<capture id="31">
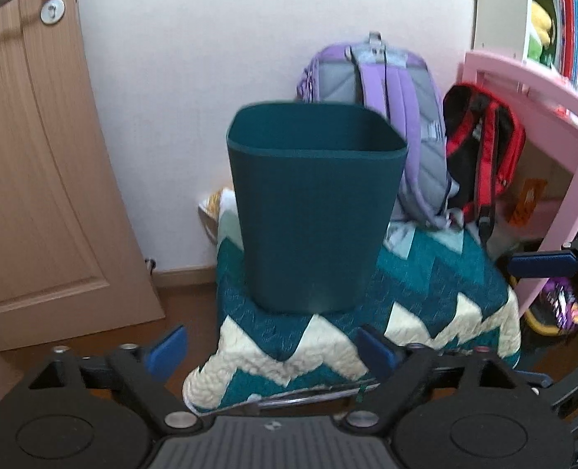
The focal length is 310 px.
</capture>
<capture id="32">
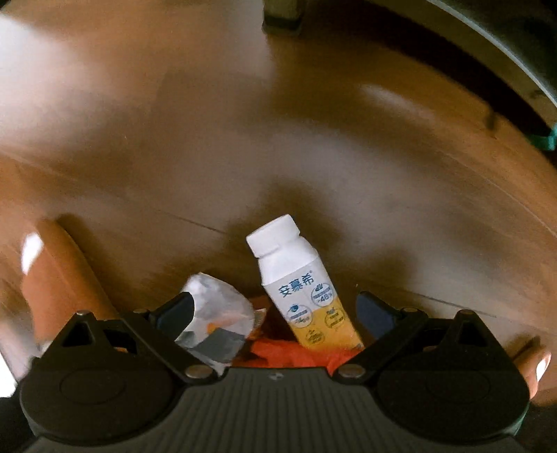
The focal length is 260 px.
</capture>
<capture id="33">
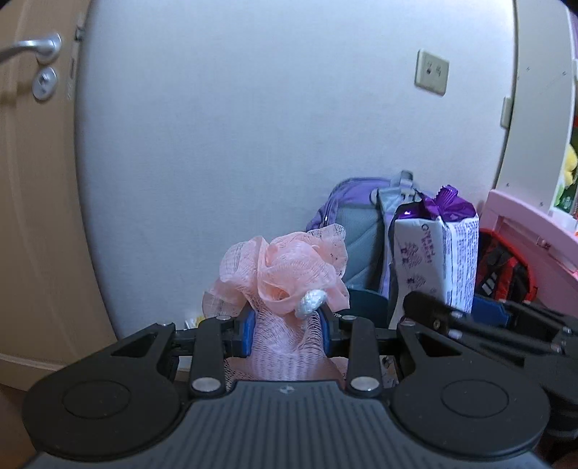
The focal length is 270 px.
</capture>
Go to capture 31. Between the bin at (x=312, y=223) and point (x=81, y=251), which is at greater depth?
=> point (x=81, y=251)
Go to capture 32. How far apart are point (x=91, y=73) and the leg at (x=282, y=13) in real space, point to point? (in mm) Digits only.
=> 216
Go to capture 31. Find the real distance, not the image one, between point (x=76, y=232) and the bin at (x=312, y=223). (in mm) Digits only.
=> 627
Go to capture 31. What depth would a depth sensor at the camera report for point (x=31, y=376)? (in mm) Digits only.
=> 63
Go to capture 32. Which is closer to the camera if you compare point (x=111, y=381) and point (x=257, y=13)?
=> point (x=111, y=381)
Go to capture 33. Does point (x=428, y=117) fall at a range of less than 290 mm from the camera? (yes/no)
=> no
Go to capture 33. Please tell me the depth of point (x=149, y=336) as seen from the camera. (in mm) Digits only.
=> 85
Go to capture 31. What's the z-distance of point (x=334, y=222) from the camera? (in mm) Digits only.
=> 368
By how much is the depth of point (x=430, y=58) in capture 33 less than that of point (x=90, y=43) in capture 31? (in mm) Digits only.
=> 94
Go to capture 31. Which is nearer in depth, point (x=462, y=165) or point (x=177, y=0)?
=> point (x=177, y=0)
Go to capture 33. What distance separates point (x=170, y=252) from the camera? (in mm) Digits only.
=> 587
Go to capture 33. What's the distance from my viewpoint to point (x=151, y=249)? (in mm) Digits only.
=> 578
